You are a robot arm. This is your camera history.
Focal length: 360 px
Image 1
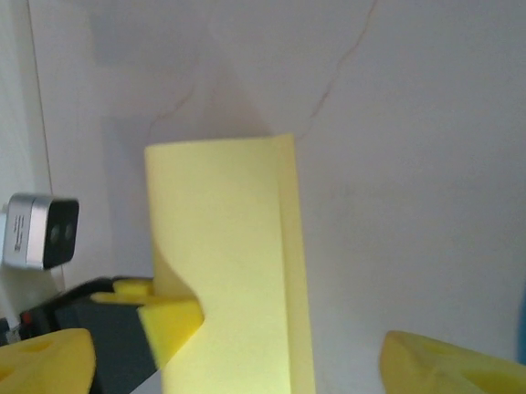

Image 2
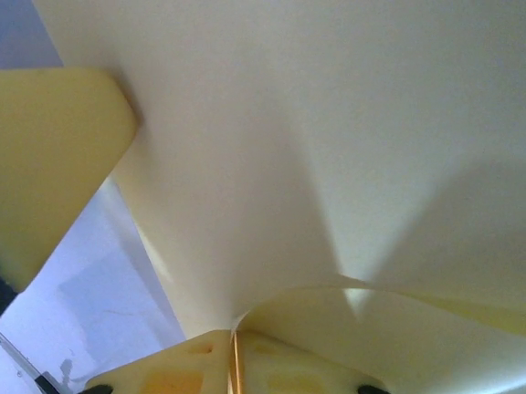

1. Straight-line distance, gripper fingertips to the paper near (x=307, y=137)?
roughly 6.2 centimeters
